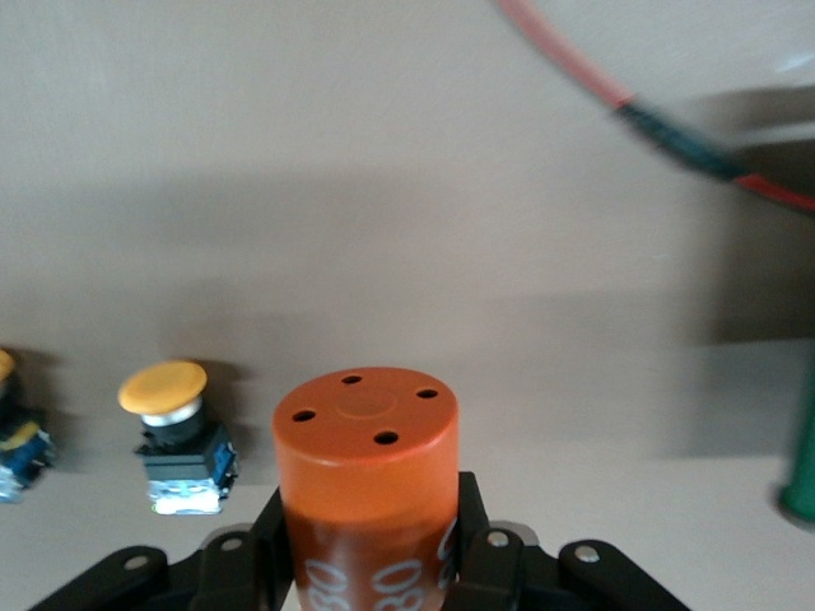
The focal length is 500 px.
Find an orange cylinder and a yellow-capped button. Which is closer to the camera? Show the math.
Orange cylinder: pixel (366, 438), depth ≈ 11.2 cm
Yellow-capped button: pixel (168, 385), depth ≈ 23.6 cm
Comparison: 11.2 < 23.6
Answer: orange cylinder
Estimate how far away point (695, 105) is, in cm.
20.4
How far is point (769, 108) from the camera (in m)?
0.20
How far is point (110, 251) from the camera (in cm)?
23.3
